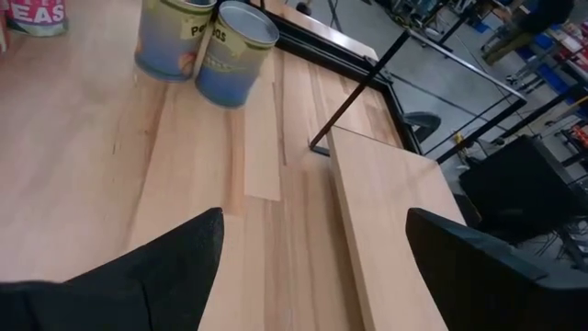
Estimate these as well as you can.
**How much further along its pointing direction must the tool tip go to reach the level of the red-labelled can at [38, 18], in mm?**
Measured along the approach axis, the fingertips are short of the red-labelled can at [38, 18] by 222 millimetres.

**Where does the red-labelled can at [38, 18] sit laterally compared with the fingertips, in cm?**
Lining my fingers up with the red-labelled can at [38, 18] takes a sideways move of 25.6 centimetres to the left.

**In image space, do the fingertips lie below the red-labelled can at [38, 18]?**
Yes.

